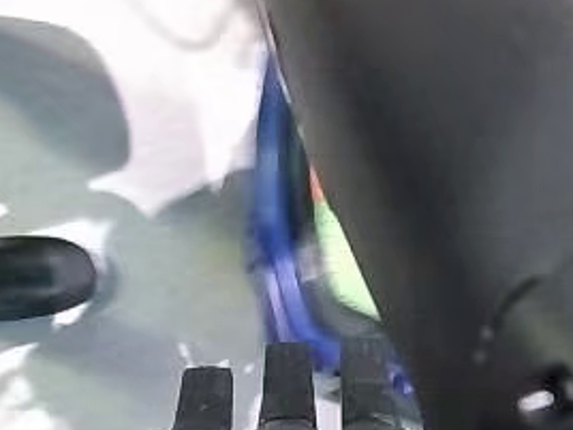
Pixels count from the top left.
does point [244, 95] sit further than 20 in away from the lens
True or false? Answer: true
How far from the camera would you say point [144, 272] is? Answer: Looks like 23.8 in.
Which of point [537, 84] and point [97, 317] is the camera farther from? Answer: The more distant is point [97, 317].
